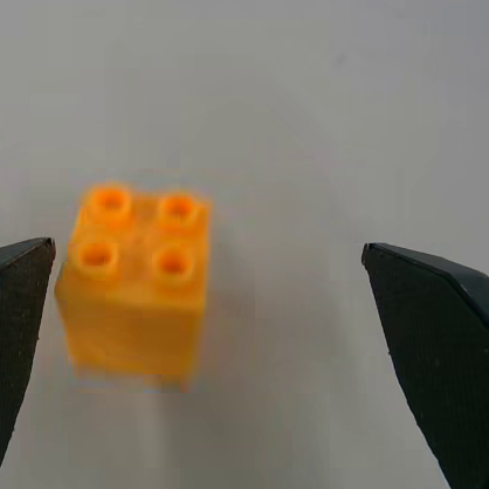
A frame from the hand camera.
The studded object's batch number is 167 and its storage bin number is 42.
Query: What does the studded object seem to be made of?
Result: It seems to be made of plastic.
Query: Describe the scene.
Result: A slightly blurry orange-yellow toy brick with four round studs on top sits on a plain grey surface. Two dark gripper fingers reach in from the left and right edges, with the brick closer to the left one. Nothing else is on the surface.
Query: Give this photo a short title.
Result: Orange toy brick between gripper fingers
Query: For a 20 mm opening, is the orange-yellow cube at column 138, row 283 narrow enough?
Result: No
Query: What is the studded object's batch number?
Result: Its batch number is 167.
